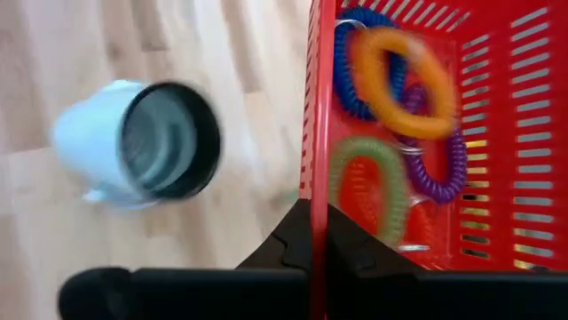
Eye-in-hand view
Along the camera's viewing axis, the basket at [497, 106] is 21.1 cm out.
The range from the camera to the surface at [43, 127] is 36.7 cm.
In this photo, of the surface at [475, 244] and the surface at [179, 109], the one closer to the camera is the surface at [475, 244].
The distance from the camera to the surface at [135, 38] is 41.2 cm.
